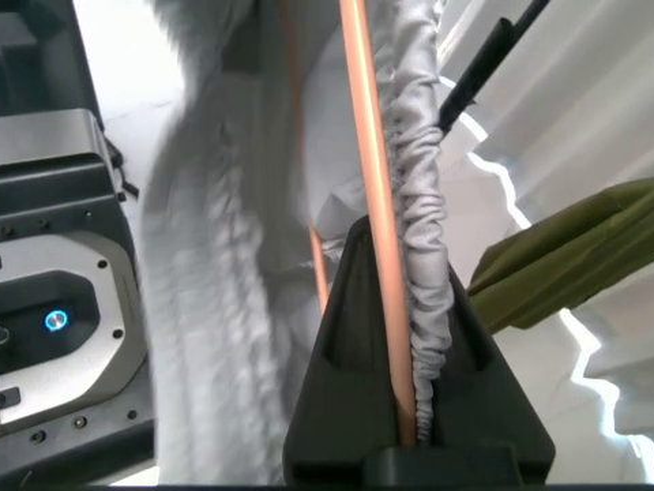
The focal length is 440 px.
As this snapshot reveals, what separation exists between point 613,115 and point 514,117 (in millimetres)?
327

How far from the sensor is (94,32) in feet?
4.462

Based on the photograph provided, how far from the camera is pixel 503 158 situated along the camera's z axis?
1558mm

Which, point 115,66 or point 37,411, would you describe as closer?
point 37,411

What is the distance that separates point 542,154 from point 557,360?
0.669 meters

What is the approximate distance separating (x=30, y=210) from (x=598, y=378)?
1.504 metres

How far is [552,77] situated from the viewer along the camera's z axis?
1297mm

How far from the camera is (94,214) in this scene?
40.0 centimetres

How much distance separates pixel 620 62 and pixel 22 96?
1350 mm

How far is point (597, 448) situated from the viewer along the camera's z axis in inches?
48.38

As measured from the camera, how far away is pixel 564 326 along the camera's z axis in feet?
4.488

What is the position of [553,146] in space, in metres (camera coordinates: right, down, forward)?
(0.736, -0.320, 1.373)

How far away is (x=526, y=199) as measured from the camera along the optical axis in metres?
1.491

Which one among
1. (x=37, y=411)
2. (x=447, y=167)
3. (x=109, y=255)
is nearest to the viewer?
(x=37, y=411)

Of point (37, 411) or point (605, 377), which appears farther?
point (605, 377)

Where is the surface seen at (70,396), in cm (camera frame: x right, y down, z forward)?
(-18.5, 10.9, 32.6)

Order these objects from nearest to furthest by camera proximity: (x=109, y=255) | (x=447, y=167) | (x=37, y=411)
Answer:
(x=37, y=411)
(x=109, y=255)
(x=447, y=167)

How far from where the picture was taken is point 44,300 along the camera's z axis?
0.361 metres

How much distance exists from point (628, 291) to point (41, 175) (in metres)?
1.380

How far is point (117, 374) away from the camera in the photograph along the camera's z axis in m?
0.344

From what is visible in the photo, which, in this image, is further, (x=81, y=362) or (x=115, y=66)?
(x=115, y=66)

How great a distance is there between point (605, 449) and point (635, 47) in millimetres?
1134

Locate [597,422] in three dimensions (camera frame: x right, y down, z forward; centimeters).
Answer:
(81.7, 53.3, 126.6)
